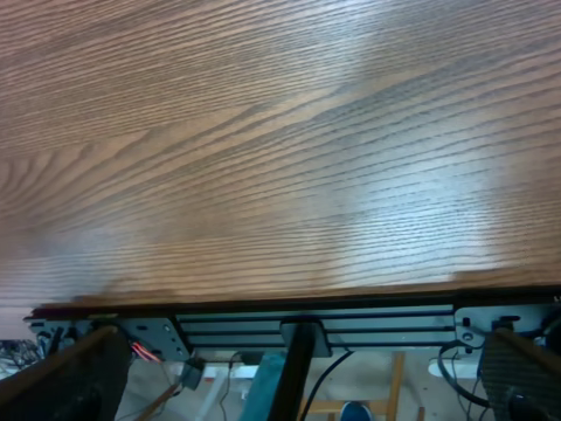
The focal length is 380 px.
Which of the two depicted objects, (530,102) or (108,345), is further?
(530,102)

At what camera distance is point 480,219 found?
303mm

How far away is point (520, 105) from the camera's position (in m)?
0.254

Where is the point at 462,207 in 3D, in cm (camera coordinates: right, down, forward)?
(15.0, -0.2, 30.4)

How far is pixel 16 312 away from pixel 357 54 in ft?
1.940

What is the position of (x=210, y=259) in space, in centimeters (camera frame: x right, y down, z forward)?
(-7.3, 5.2, 41.0)

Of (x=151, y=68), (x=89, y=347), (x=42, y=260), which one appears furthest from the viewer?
(x=42, y=260)

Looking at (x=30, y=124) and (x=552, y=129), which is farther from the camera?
(x=30, y=124)

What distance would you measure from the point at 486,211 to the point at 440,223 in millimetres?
38

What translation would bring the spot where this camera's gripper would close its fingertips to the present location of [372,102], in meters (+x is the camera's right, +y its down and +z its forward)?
(0.064, -0.116, 0.188)

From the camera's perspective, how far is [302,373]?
35.7 cm

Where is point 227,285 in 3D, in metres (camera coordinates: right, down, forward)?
(-0.058, 0.083, 0.424)

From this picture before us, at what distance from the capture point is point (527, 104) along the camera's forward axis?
0.253m

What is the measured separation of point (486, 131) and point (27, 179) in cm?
45.5

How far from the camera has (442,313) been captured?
0.343 metres

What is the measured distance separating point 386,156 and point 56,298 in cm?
47.5

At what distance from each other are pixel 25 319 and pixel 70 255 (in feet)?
0.499

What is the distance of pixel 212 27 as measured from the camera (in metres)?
0.289

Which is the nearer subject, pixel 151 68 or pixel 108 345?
pixel 108 345

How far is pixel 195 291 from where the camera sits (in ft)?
1.454

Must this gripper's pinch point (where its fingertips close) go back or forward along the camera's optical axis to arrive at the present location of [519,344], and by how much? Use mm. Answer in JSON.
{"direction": "back", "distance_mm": 17}

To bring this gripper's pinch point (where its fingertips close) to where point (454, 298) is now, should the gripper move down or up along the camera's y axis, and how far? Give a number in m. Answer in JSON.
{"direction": "down", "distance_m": 0.045}

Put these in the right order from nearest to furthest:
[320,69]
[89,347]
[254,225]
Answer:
[89,347] → [320,69] → [254,225]

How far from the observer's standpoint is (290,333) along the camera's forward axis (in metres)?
0.398

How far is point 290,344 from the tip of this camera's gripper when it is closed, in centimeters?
31.3

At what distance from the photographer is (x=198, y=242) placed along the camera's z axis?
0.403 metres

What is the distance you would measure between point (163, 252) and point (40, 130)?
0.556 ft
